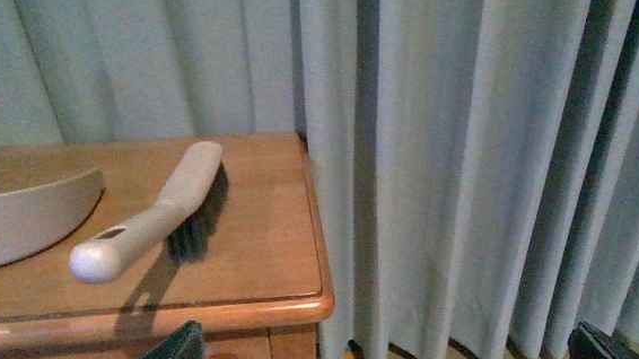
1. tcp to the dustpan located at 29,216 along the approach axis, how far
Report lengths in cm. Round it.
Something like 25 centimeters.
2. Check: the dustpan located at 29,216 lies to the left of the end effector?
Yes.
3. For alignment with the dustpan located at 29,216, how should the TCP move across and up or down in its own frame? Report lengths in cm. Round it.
Go 27 centimeters left and 10 centimeters down.
